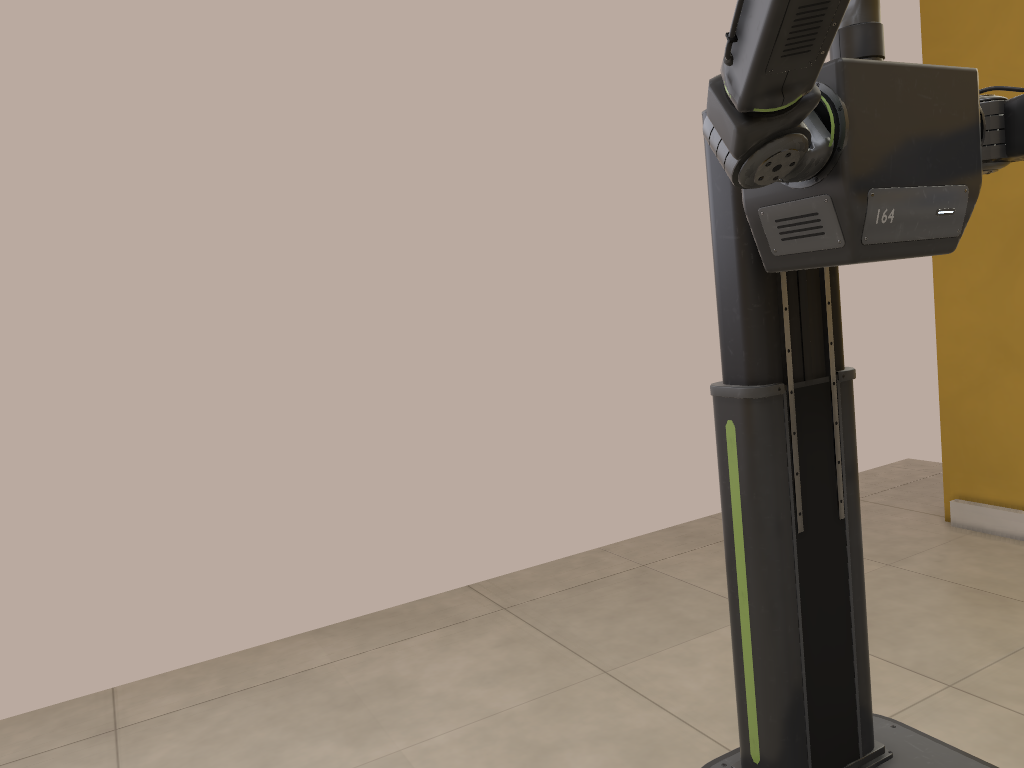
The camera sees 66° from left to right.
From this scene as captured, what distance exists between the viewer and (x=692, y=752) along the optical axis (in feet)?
5.745

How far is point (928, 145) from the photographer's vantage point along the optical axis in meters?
0.965

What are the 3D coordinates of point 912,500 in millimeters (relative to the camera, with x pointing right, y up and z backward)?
(1748, -508, -3422)

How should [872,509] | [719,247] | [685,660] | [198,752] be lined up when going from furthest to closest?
[872,509] → [685,660] → [198,752] → [719,247]

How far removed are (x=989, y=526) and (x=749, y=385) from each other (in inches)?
92.45

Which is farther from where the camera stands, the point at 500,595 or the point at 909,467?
the point at 909,467

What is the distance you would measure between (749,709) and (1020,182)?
7.710 ft

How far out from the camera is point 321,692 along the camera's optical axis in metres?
2.220

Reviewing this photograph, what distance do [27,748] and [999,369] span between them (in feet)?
10.836

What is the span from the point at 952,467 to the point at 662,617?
1.421 meters

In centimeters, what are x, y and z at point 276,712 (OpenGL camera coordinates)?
(-64.0, -89.3, -213.2)

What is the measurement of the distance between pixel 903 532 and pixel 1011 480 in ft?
1.367

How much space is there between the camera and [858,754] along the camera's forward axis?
1236 millimetres

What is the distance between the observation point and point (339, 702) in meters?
2.151

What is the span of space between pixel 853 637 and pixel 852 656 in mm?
31

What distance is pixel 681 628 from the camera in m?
2.389

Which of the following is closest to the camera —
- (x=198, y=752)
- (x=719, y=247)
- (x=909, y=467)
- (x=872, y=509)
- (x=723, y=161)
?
(x=723, y=161)

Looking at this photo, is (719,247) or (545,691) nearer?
(719,247)

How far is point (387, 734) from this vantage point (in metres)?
1.961

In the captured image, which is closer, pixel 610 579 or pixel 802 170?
pixel 802 170

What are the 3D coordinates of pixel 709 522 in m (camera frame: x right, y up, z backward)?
(0.860, -0.603, -3.413)

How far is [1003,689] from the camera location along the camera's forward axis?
1.872 m

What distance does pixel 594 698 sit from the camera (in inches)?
79.91
